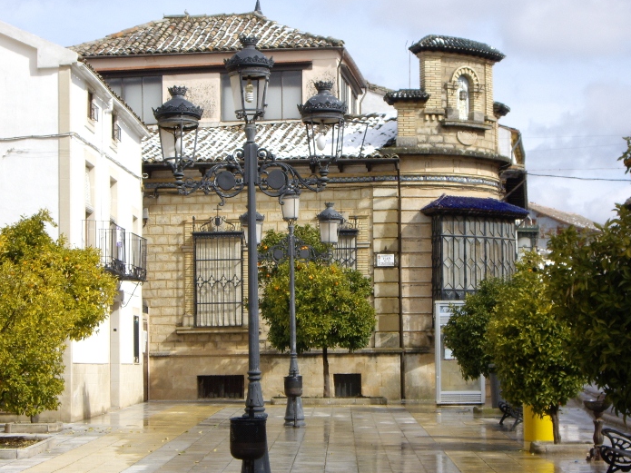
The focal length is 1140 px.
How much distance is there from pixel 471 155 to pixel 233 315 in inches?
302

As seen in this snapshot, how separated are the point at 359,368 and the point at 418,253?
3377 millimetres

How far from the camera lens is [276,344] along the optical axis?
28264mm

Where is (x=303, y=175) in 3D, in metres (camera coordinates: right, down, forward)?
(-0.32, -1.67, 31.20)

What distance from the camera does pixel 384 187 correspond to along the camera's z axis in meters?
30.3

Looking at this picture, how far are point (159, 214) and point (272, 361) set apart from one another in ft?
16.6

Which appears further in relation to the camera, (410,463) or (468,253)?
(468,253)

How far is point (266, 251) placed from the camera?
2749 centimetres

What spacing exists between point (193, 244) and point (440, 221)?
670 centimetres

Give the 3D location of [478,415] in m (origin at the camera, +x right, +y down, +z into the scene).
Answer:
(3.46, 3.81, 24.17)

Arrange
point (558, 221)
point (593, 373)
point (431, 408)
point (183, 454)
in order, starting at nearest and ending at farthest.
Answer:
point (593, 373) < point (183, 454) < point (431, 408) < point (558, 221)

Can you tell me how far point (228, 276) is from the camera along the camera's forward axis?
1213 inches

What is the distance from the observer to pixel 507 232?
99.2 ft

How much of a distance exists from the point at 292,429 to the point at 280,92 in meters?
15.1

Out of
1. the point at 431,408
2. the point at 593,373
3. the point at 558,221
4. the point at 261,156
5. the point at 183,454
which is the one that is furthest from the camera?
the point at 558,221

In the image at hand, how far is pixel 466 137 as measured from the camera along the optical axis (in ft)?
100

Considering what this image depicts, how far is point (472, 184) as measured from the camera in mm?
30495

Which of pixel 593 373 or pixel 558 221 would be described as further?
pixel 558 221

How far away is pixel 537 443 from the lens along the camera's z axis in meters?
15.8

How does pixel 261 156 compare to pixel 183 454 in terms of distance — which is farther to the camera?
pixel 183 454

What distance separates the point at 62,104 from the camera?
22.3 meters

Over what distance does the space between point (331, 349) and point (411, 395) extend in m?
2.41

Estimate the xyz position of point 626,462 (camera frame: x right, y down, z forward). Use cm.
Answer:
(336, 245, 1228)
